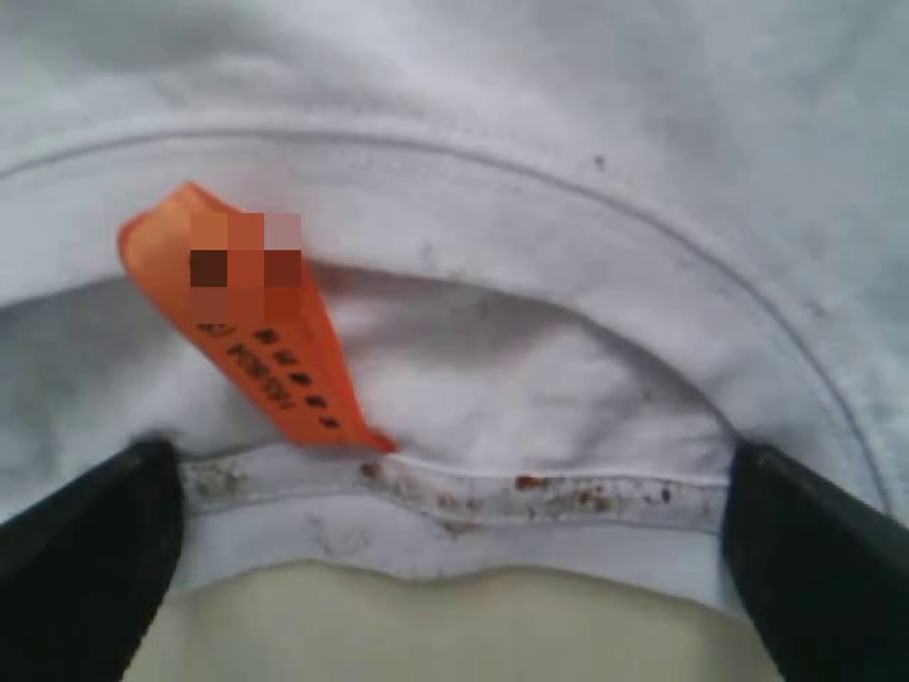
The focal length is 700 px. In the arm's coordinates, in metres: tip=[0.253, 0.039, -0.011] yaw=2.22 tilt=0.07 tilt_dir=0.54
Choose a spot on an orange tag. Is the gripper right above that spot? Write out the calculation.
Orange tag: pixel (249, 320)
Going straight down, the gripper lands at: (461, 495)
Gap right in the picture: about -0.030 m
Gap up in the picture: about 0.037 m
Picture right, in the arm's axes = (cos(yaw), sin(yaw)) = (cos(2.22), sin(2.22)) = (-0.605, 0.797)
Picture up, in the arm's axes = (-sin(yaw), cos(yaw)) = (-0.797, -0.605)
Move = gap right * picture right + gap up * picture up = -0.030 * (-0.605, 0.797) + 0.037 * (-0.797, -0.605) = (-0.011, -0.046) m
New position = tip + move = (0.253, 0.039) + (-0.011, -0.046) = (0.242, -0.007) m
Distance to move = sqrt((-0.011)^2 + (-0.046)^2) = 0.047 m
Lined up (within 0.02 m)? 0.047 >= 0.02, so no
